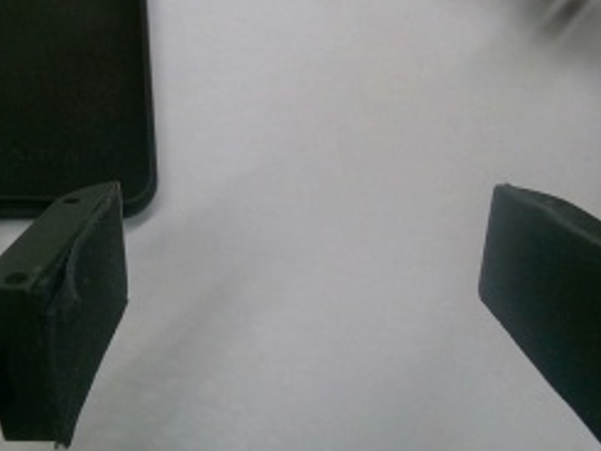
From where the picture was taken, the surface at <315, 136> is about 210 mm away.
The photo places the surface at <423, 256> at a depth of 201 mm.
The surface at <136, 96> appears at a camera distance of 184 mm.
